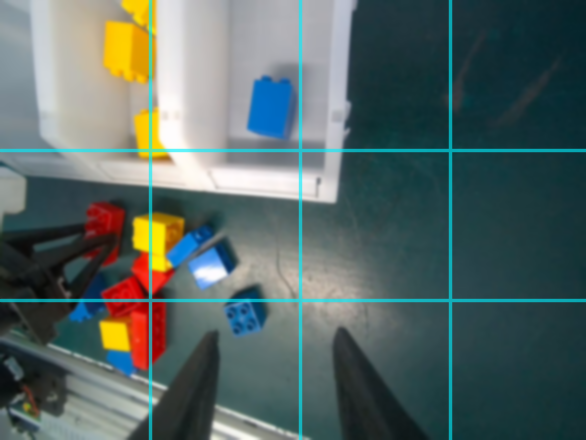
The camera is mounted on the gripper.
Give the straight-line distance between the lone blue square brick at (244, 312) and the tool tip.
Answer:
roughly 16.3 cm
